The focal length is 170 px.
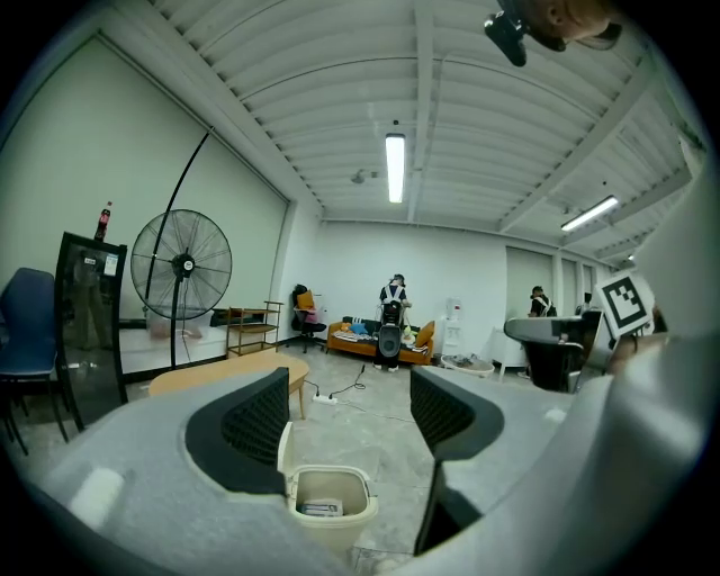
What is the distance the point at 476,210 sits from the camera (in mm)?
2568

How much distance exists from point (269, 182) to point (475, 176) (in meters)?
2.995

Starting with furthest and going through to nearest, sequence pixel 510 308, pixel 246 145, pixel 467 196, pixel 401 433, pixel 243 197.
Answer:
pixel 510 308
pixel 467 196
pixel 243 197
pixel 246 145
pixel 401 433

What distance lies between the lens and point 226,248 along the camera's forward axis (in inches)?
44.37

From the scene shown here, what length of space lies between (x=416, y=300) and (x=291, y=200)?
2.915 meters

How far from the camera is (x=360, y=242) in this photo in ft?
11.271

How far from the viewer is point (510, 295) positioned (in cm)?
271.3

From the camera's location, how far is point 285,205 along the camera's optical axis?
2.671 meters

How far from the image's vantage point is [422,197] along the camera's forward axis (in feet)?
8.501

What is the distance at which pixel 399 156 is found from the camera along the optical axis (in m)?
1.462

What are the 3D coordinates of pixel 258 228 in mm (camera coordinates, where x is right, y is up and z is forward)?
(-1378, 822, 2187)

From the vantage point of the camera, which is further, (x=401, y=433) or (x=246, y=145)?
(x=246, y=145)

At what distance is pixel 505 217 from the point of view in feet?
8.038

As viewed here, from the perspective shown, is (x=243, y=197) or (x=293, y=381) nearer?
(x=293, y=381)

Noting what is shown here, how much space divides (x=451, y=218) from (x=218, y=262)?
12.084 ft

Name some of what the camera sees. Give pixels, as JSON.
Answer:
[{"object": "bin", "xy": [329, 512]}]

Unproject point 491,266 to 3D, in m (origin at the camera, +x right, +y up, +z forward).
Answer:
(2.733, 0.400, 2.848)

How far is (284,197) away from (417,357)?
3.364 meters
